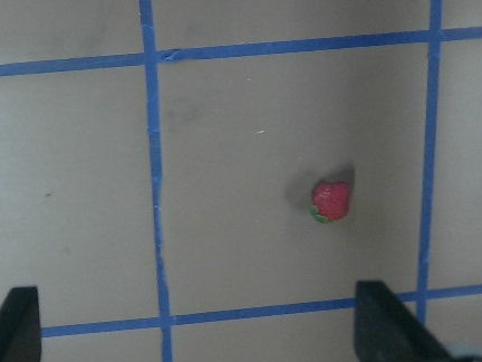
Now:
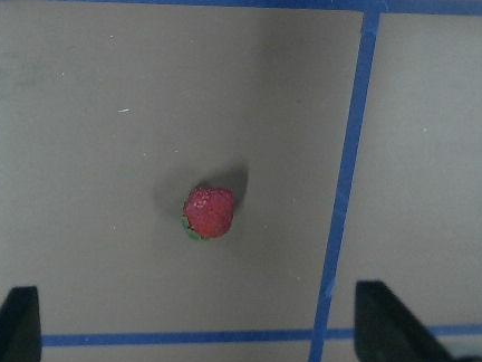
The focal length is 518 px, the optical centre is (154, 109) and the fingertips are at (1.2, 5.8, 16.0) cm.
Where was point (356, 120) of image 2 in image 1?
[431, 121]
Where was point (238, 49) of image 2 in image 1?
[339, 79]
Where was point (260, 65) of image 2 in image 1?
[356, 88]
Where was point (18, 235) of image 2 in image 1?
[186, 234]
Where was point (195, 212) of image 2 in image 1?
[322, 201]
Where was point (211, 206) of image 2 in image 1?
[334, 195]
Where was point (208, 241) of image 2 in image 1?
[332, 223]
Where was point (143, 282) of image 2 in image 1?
[282, 262]
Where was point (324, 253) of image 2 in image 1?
[418, 227]
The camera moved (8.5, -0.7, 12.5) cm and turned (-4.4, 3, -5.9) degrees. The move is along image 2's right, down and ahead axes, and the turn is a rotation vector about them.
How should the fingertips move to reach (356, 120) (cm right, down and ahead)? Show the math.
Match in image 1: (431, 121)
Lens distortion: small
Without the rotation = (431, 121) rotated by (4.4, -3, 5.9) degrees = (396, 108)
Shift in x = 396 - 356 = 40 px
Pixels from centre = 396 - 154 = 242 px
Depth = (focal length * move right - pixels from centre * move ahead) / shift = (518 * 8.5 - 242 * 12.5) / 40 = (4403 - 3025) / 40 = 1378 / 40 = 34.5 cm
Right of the camera = (x - centre x) * depth / focal length = (356 - 154) * 34.5 / 518 = 13.5 cm
Down from the camera = (y - centre y) * depth / focal length = (120 - 109) * 34.5 / 518 = 0.7 cm
Offset = (right, down, depth) - fingertips = (13.5, 0.7, 34.5) - (1.2, 5.8, 16.0) = (12.3, -5.1, 18.5) cm
If I closed now, would that point be between the fingertips? no
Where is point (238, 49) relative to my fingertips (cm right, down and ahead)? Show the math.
Match in image 1: (339, 79)
Lens distortion: small
Without the rotation = (339, 79) rotated by (4.4, -3, 5.9) degrees = (314, 57)
Shift in x = 314 - 238 = 76 px
Pixels from centre = 314 - 154 = 160 px
Depth = (focal length * move right - pixels from centre * move ahead) / shift = (518 * 8.5 - 160 * 12.5) / 76 = (4403 - 2000) / 76 = 2403 / 76 = 31.6 cm
Right of the camera = (x - centre x) * depth / focal length = (238 - 154) * 31.6 / 518 = 5.1 cm
Down from the camera = (y - centre y) * depth / focal length = (49 - 109) * 31.6 / 518 = -3.7 cm
Offset = (right, down, depth) - fingertips = (5.1, -3.7, 31.6) - (1.2, 5.8, 16.0) = (3.9, -9.5, 15.6) cm
If I closed now, would that point be between the fingertips? no
